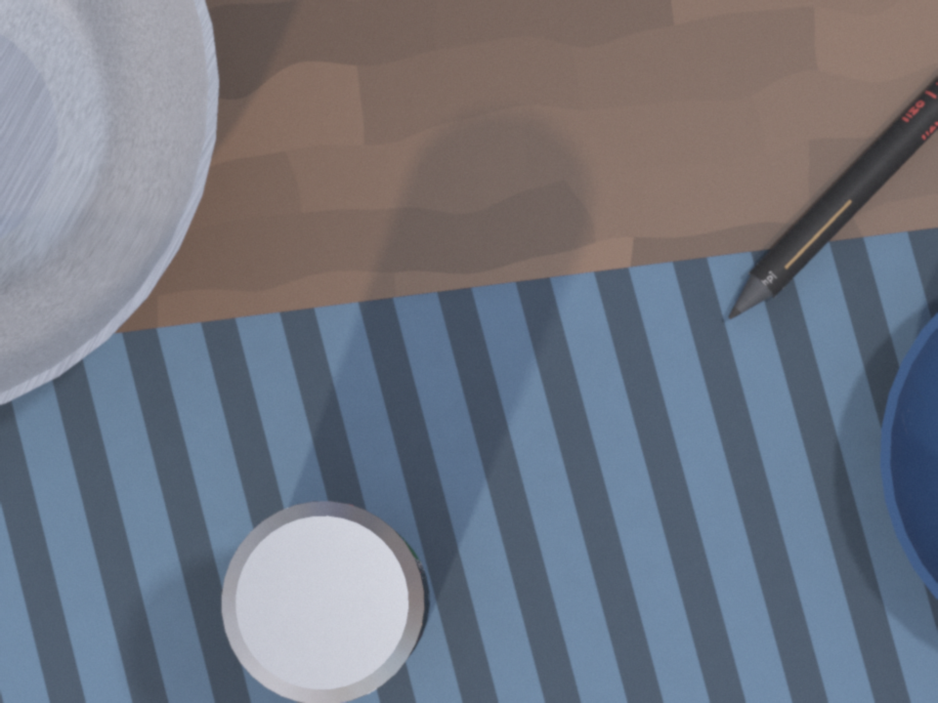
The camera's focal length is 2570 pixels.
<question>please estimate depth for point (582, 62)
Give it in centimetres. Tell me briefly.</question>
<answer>Roughly 81.7 cm.</answer>
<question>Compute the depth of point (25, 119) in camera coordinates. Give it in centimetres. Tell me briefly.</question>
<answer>81.0 cm, roughly.</answer>
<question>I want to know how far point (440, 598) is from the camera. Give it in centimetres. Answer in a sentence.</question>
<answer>I'd estimate 80.1 cm.</answer>
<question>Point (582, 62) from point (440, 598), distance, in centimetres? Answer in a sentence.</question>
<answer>It comes to 17.6 cm.</answer>
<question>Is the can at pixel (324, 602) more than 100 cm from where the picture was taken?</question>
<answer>No</answer>
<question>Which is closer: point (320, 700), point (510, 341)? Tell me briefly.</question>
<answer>Point (320, 700).</answer>
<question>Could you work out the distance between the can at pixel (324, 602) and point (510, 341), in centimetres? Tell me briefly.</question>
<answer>Roughly 16.5 cm.</answer>
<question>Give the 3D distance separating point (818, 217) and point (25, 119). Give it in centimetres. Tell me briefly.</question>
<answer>Looks like 25.1 cm.</answer>
